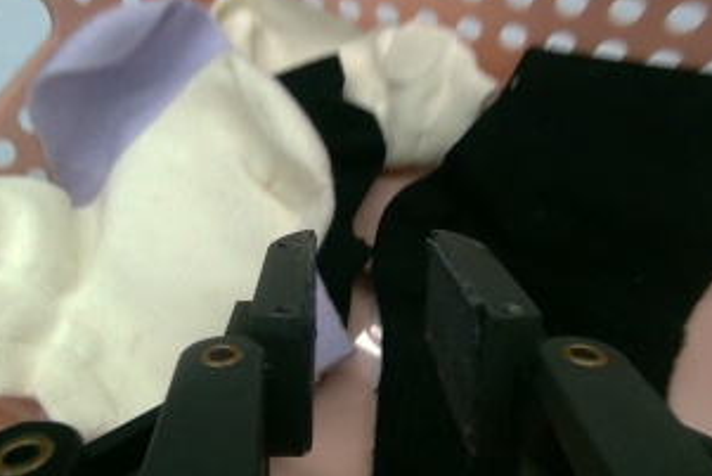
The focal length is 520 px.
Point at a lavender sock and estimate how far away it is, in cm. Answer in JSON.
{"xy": [117, 72], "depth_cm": 17.1}
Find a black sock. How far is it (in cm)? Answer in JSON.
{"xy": [590, 202], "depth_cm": 14.3}
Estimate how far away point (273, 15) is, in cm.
19.4
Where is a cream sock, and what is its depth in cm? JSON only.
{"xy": [105, 259], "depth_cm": 15.2}
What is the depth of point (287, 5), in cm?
19.3
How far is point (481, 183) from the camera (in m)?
0.149
